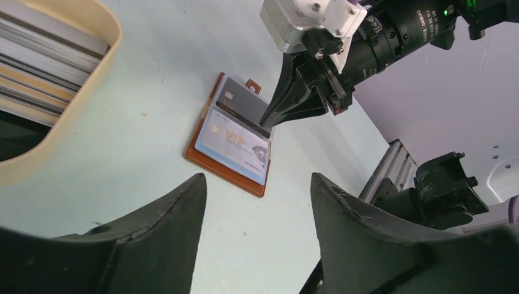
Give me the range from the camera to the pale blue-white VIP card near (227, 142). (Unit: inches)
approx. 12.2 in
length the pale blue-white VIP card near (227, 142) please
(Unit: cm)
approx. 9.3 cm
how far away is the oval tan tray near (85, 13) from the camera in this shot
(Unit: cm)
approx. 25.2 cm
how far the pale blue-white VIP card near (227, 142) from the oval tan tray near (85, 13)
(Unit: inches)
approx. 7.4 in
